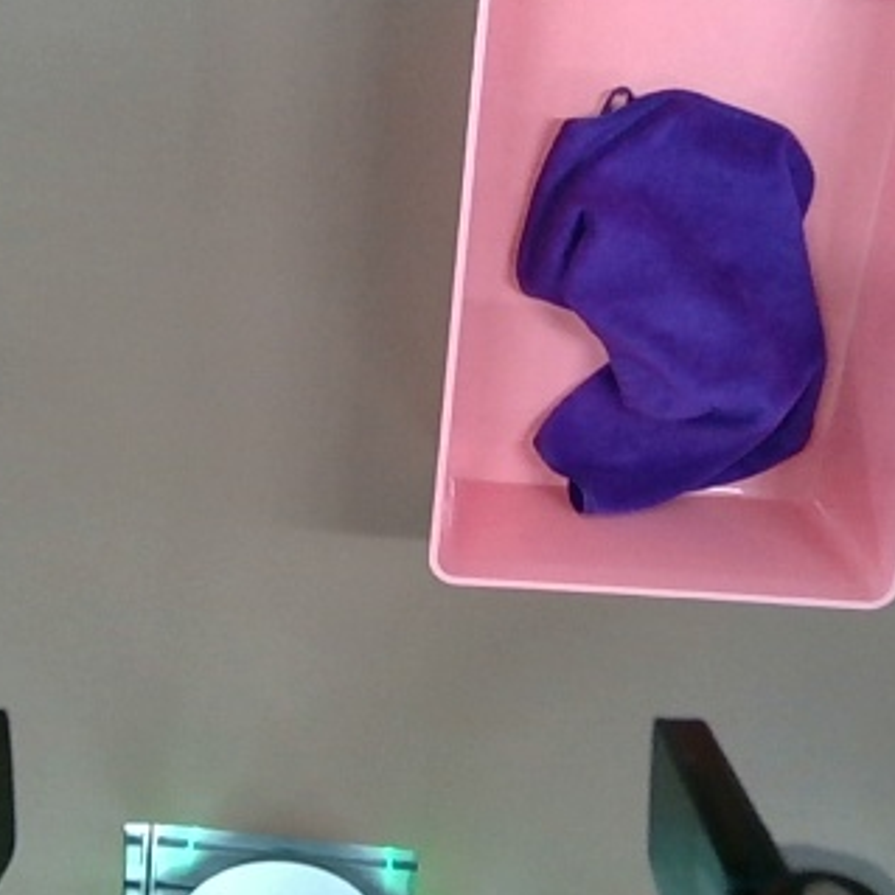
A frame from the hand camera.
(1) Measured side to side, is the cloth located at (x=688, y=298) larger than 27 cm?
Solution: No.
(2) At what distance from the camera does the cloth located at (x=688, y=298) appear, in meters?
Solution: Maybe 0.574 m.
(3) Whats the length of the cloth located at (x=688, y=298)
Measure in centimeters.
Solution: Probably 22.3 cm.
